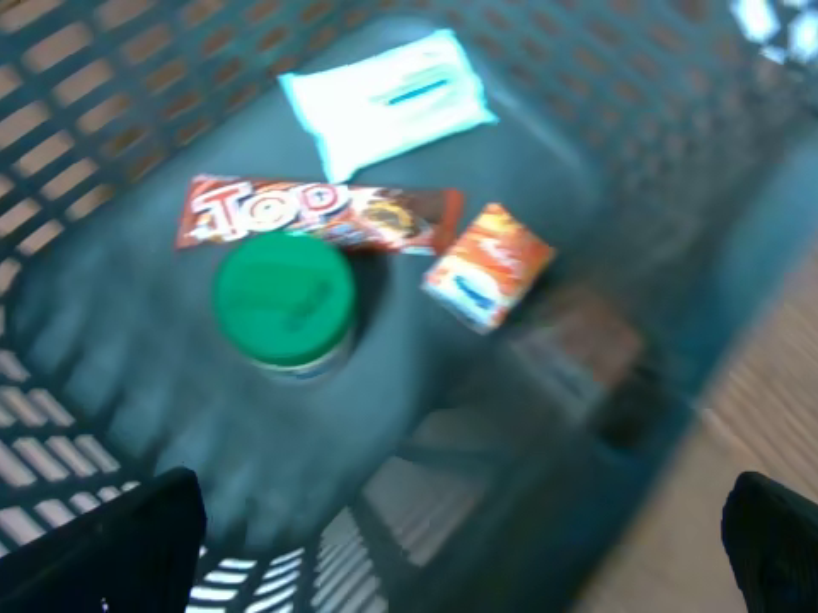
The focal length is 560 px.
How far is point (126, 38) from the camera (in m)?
0.270
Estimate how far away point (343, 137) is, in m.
0.372
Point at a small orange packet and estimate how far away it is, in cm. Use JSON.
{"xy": [491, 264], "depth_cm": 34.9}
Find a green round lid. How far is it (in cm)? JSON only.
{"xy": [285, 302], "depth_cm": 26.7}
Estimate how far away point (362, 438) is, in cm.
33.6
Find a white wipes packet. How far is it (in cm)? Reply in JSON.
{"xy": [389, 99], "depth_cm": 38.4}
